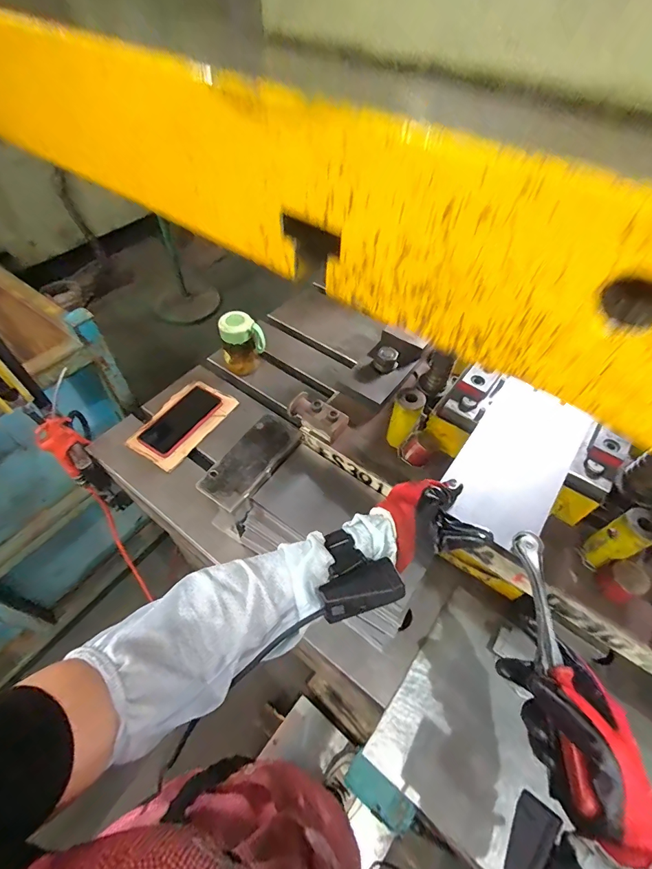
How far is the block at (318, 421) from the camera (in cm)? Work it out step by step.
Endpoints: (292, 399), (342, 433)
True size ≈ 9.2 cm
Size in the image = √((342 - 292)² + (433 - 399)²) = 60 px
Focal length ≈ 400 px
Depth = focal length · true size / size in the image = 400 · 9.2 / 60 = 61.3 cm
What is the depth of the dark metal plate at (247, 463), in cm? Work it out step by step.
Endpoints: (211, 500), (288, 423)
True size ≈ 16.1 cm
Size in the image = √((288 - 211)² + (500 - 423)²) = 109 px
Depth = focal length · true size / size in the image = 400 · 16.1 / 109 = 59.1 cm
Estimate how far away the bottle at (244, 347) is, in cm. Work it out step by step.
Endpoints: (241, 311), (241, 376)
True size ≈ 13.9 cm
Size in the image = 376 - 311 = 65 px
Depth = focal length · true size / size in the image = 400 · 13.9 / 65 = 85.5 cm
